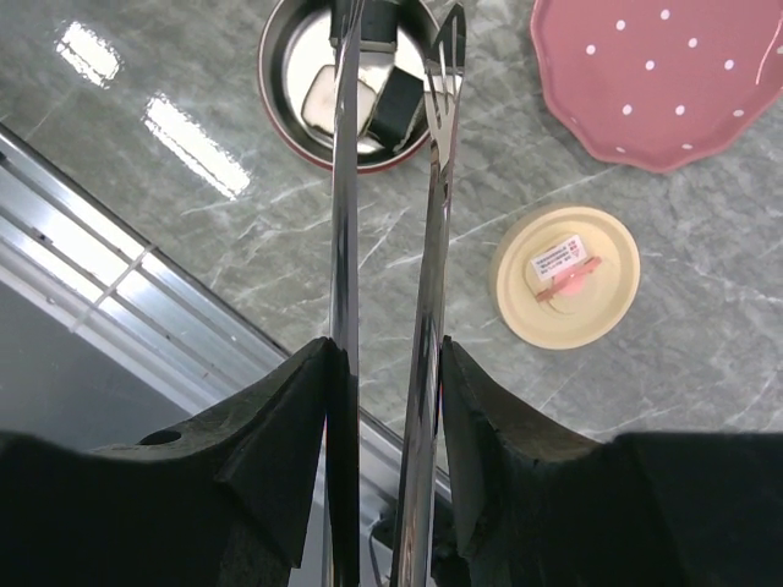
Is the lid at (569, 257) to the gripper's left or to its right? Right
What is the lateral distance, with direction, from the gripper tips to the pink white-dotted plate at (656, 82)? Right: 186 millimetres
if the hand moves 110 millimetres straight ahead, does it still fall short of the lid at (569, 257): Yes
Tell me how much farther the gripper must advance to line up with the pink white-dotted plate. 253 millimetres
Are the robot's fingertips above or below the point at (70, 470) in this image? Above
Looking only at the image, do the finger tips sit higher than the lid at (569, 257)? No
